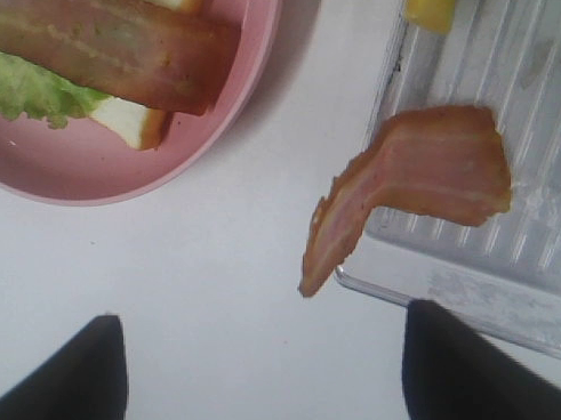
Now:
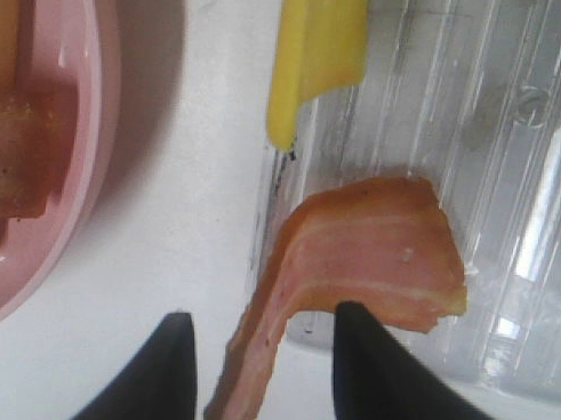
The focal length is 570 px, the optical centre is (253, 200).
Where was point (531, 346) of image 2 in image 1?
[557, 247]
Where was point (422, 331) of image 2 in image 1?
[474, 225]
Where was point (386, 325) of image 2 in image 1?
[446, 221]
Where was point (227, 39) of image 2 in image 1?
out of view
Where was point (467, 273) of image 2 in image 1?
[513, 183]
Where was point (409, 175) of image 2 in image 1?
[476, 105]
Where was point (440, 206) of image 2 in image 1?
[497, 129]
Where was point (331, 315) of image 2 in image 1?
[403, 214]
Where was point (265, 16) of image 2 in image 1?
out of view
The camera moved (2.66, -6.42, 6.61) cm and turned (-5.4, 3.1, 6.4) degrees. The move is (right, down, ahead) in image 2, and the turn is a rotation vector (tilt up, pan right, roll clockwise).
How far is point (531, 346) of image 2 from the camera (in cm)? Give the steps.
Same point in image 1: (557, 247)
Lens distortion: small
With the camera's turn undone = (557, 247) rotated by (5.4, -3.1, -6.4) degrees = (519, 161)
Parallax in y = 161 - 346 = -185 px
Pixels from centre = 161 - 200 = -39 px
Depth = (focal length * move down - pixels from centre * move ahead) / parallax = (570 * (-6.42) - (-39) * 6.61) / (-185) = (-3659.4 - (-257.79)) / (-185) = -3401.61 / (-185) = 18.4 cm
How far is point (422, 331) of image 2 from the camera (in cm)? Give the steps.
Same point in image 1: (474, 225)
Lens distortion: small
With the camera's turn undone = (474, 225) rotated by (5.4, -3.1, -6.4) degrees = (438, 149)
Parallax in y = 149 - 331 = -182 px
Pixels from centre = 149 - 200 = -51 px
Depth = (focal length * move down - pixels from centre * move ahead) / parallax = (570 * (-6.42) - (-51) * 6.61) / (-182) = (-3659.4 - (-337.11)) / (-182) = -3322.29 / (-182) = 18.3 cm
